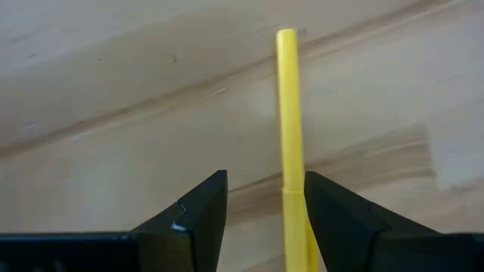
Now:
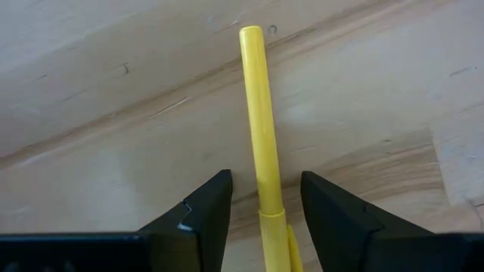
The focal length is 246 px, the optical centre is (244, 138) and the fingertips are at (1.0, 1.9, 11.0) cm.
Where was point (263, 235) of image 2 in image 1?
[285, 210]
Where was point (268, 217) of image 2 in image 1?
[291, 194]
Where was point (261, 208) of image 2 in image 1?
[284, 185]
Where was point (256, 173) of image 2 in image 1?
[282, 156]
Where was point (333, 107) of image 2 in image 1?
[348, 102]
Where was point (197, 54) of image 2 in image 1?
[238, 49]
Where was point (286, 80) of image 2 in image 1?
[312, 76]
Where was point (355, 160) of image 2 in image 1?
[364, 148]
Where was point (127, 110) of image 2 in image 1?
[171, 95]
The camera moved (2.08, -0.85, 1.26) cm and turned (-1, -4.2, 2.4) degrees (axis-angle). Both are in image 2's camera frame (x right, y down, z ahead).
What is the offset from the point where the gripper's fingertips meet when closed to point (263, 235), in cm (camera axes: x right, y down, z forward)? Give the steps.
Same point in image 1: (285, 210)
Lens distortion: small
Without the rotation = (285, 210) rotated by (1, 4.2, -2.4) degrees = (306, 204)
Parallax in x = 306 - 263 = 43 px
Pixels from centre = 306 - 244 = 62 px
Depth = (focal length * move right - pixels from centre * move ahead) / parallax = (246 * 2.08 - 62 * 1.26) / 43 = (511.68 - 78.12) / 43 = 433.56 / 43 = 10.1 cm
Right of the camera = (x - centre x) * depth / focal length = (263 - 244) * 10.1 / 246 = 0.8 cm
Down from the camera = (y - centre y) * depth / focal length = (235 - 138) * 10.1 / 246 = 4.0 cm
From the fingertips = (right, down, depth) - fingertips = (0.8, 4.0, 10.1) - (1.0, 1.9, 11.0) = (-0.2, 2.1, -0.9) cm
Is that point where the fingertips would close? maybe
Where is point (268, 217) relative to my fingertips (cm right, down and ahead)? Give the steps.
Same point in image 1: (291, 194)
Lens distortion: small
Without the rotation = (291, 194) rotated by (1, 4.2, -2.4) degrees = (312, 188)
Parallax in x = 312 - 268 = 44 px
Pixels from centre = 312 - 244 = 68 px
Depth = (focal length * move right - pixels from centre * move ahead) / parallax = (246 * 2.08 - 68 * 1.26) / 44 = (511.68 - 85.68) / 44 = 426 / 44 = 9.7 cm
Right of the camera = (x - centre x) * depth / focal length = (268 - 244) * 9.7 / 246 = 0.9 cm
Down from the camera = (y - centre y) * depth / focal length = (217 - 138) * 9.7 / 246 = 3.1 cm
From the fingertips = (right, down, depth) - fingertips = (0.9, 3.1, 9.7) - (1.0, 1.9, 11.0) = (-0.1, 1.2, -1.3) cm
Is that point where the fingertips would close? yes
